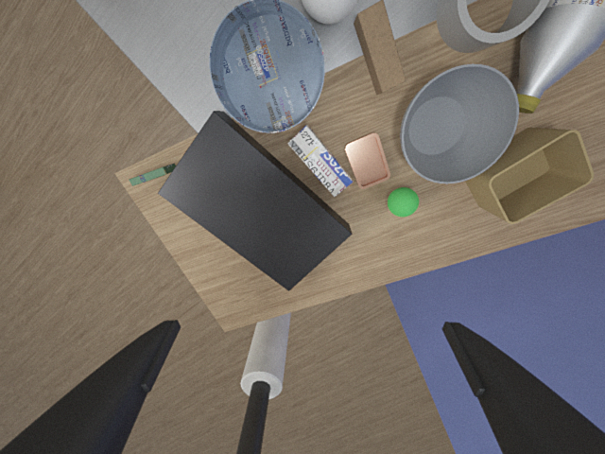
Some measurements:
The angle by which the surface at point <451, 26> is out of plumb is 0 deg.
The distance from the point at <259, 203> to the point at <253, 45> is 0.196 m.
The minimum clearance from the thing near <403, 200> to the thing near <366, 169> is 0.018 m.
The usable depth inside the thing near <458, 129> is 0.057 m.
